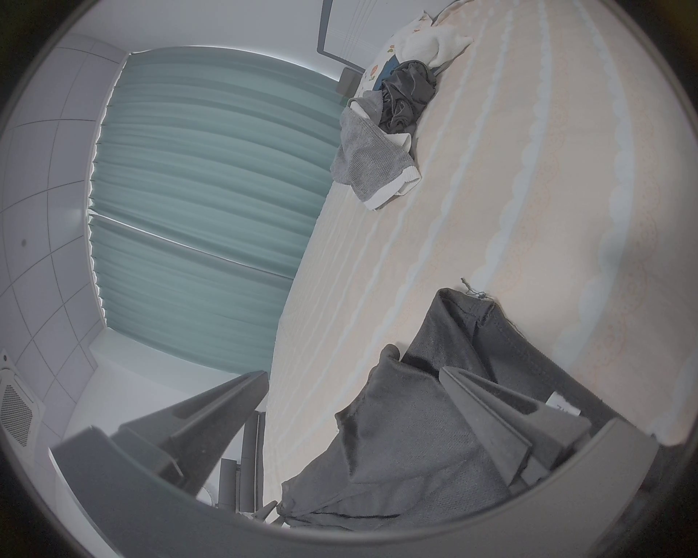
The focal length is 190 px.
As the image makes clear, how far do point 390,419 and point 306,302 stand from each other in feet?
1.900

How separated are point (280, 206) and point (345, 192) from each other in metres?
0.990

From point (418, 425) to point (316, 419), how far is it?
0.910ft

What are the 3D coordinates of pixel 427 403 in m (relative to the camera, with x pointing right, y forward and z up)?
(0.057, 0.116, -0.090)

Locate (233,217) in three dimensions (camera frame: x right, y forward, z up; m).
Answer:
(-0.947, 1.369, 0.515)

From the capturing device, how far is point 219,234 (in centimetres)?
139.9

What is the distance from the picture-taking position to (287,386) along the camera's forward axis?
0.609 meters

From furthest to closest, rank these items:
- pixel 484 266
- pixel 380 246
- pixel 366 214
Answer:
pixel 366 214, pixel 380 246, pixel 484 266

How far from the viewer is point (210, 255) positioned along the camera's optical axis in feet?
4.769

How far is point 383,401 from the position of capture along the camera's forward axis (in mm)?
154

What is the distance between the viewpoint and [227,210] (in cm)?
133.2

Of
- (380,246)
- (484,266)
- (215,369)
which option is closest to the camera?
(484,266)

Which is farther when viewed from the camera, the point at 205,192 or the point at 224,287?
the point at 224,287

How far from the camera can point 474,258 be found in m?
0.135

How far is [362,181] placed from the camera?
0.310 metres

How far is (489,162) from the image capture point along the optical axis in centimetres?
13.4

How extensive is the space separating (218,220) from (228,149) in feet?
1.906

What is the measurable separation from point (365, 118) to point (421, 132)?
0.105 meters

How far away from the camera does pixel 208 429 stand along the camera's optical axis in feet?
0.142

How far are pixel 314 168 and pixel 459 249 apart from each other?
151.3 cm

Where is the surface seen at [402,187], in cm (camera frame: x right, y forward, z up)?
(8.2, 26.3, 13.9)

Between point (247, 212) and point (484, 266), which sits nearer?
point (484, 266)
